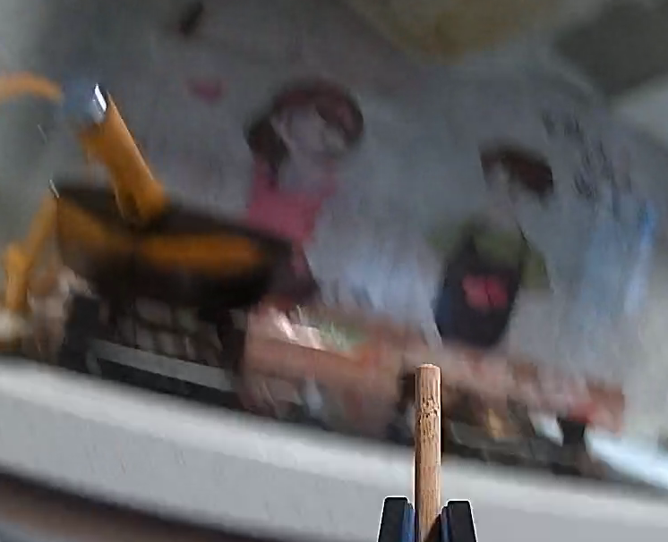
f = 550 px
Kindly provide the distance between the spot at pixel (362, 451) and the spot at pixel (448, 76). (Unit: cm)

About 80.4 cm

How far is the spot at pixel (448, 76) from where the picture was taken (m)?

About 0.979 m

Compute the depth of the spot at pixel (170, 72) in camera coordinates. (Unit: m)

About 0.899 m

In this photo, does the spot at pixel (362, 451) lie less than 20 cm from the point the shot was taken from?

No

